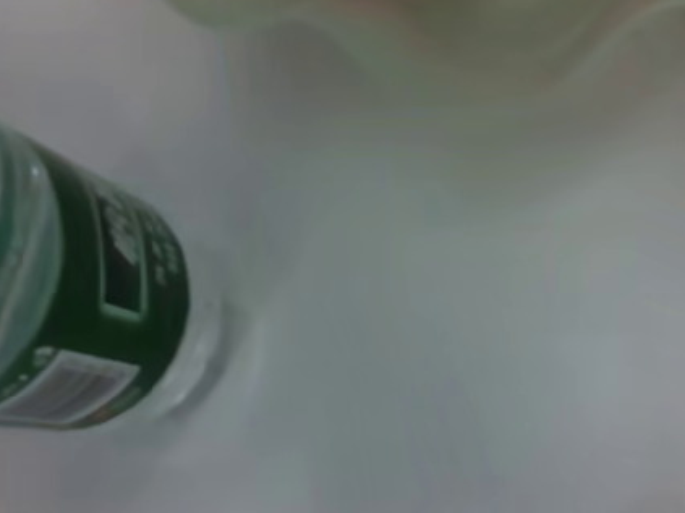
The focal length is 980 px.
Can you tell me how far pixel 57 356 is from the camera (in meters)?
0.19

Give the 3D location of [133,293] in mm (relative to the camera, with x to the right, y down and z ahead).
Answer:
(-43, 8, 208)

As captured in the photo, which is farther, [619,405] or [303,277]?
[303,277]

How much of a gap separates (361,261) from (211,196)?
0.153 feet

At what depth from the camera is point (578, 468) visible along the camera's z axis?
8.91 inches

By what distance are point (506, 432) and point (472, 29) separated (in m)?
0.10

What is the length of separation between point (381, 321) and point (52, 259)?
92 mm

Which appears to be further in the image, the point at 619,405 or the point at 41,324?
the point at 619,405

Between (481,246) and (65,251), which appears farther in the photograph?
(481,246)

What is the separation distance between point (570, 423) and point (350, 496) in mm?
57

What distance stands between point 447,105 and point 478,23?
0.02m

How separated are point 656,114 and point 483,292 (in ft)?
0.20

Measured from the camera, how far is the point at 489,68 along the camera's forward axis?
255mm

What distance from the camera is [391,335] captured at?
246mm

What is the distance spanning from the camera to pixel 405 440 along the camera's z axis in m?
0.24

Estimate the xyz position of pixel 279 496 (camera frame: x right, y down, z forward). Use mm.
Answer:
(-16, 59, 245)

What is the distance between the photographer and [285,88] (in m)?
0.27

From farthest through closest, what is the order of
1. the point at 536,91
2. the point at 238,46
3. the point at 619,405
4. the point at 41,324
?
the point at 238,46
the point at 536,91
the point at 619,405
the point at 41,324

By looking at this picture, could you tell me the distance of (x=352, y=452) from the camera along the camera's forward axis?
24.2cm

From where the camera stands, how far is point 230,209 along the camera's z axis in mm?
267

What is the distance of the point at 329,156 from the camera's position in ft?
0.86

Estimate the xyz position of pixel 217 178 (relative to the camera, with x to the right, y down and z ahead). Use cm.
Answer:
(-3.4, -2.1, 27.0)

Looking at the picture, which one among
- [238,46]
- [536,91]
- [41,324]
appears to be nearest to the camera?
[41,324]
